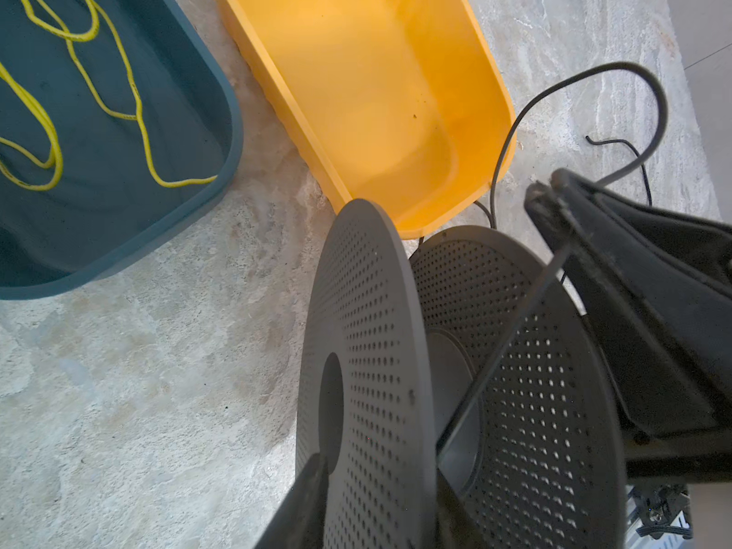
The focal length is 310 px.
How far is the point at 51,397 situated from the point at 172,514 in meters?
0.110

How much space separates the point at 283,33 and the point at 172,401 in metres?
0.277

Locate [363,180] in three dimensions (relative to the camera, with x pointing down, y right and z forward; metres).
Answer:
(-0.076, -0.002, 0.273)

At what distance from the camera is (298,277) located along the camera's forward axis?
0.254 m

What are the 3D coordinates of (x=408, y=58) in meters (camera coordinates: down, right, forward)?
(-0.185, 0.039, 0.293)

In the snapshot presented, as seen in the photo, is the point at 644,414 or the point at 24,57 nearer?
the point at 644,414

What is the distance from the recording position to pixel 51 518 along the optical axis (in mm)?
193

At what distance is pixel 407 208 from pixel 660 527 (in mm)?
499

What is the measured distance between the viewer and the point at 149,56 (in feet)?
0.724

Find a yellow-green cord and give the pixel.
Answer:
(49, 137)

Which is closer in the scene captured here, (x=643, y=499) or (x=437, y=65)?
(x=437, y=65)

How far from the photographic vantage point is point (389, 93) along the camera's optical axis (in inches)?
11.25

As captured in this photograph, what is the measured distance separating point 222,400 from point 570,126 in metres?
0.452

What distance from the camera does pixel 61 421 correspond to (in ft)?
0.651

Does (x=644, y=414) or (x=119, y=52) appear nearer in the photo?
(x=644, y=414)

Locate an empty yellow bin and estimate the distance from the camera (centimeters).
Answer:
(503, 95), 24.8 centimeters

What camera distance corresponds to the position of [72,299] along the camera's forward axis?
0.205m

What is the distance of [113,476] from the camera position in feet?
0.673

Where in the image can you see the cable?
[514, 326]

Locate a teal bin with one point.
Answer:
(227, 142)

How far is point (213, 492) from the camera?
0.224m
